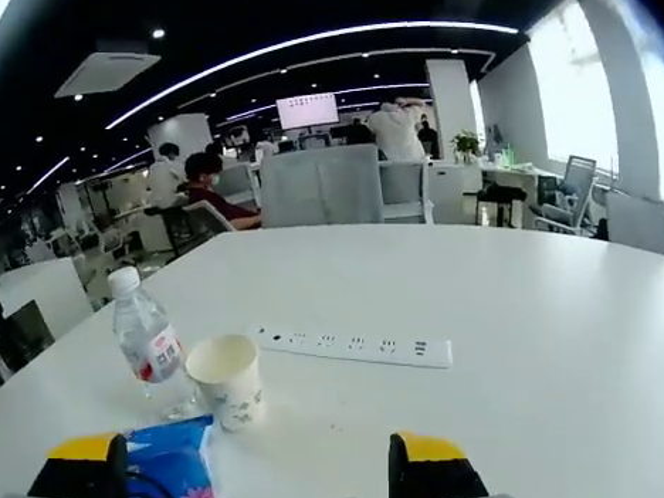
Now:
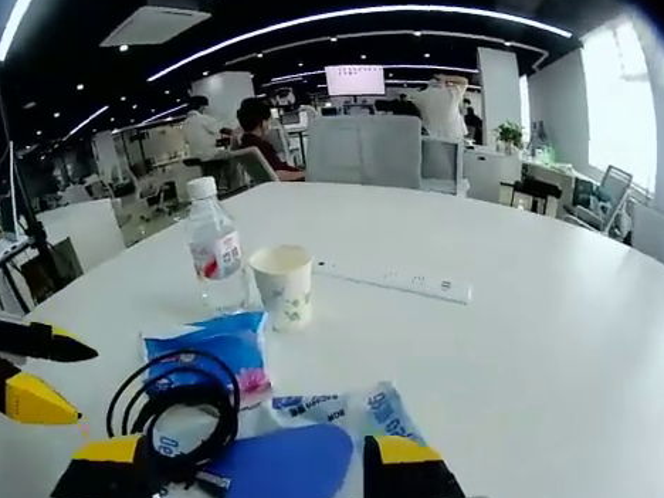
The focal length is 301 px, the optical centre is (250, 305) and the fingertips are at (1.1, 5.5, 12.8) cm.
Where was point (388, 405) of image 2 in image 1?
out of view
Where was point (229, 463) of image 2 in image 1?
out of view
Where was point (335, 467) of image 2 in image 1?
out of view
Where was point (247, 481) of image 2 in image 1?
out of view
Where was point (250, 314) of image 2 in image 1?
[195, 421]
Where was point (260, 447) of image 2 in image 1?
out of view
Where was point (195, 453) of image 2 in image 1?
out of view
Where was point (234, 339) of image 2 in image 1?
[179, 455]
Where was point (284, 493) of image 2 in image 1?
out of view
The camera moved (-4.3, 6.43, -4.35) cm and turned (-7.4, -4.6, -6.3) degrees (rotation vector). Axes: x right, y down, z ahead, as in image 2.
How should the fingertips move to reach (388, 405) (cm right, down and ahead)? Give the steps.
In image 1: out of view, so can't triangulate
Depth by eye: about 22.2 cm
Right of the camera: about 11.5 cm
Down from the camera: about 8.3 cm
From the fingertips = (right, down, depth) - fingertips = (11.5, 8.3, 22.2) - (1.1, 5.5, 12.8) = (10.4, 2.8, 9.4) cm
Between the fingers? no
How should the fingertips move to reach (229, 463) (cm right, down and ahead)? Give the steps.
In image 1: out of view, so can't triangulate
Depth by eye: about 21.8 cm
Right of the camera: about -1.7 cm
Down from the camera: about 12.7 cm
From the fingertips = (right, down, depth) - fingertips = (-1.7, 12.7, 21.8) - (1.1, 5.5, 12.8) = (-2.8, 7.2, 9.0) cm
Between the fingers? no
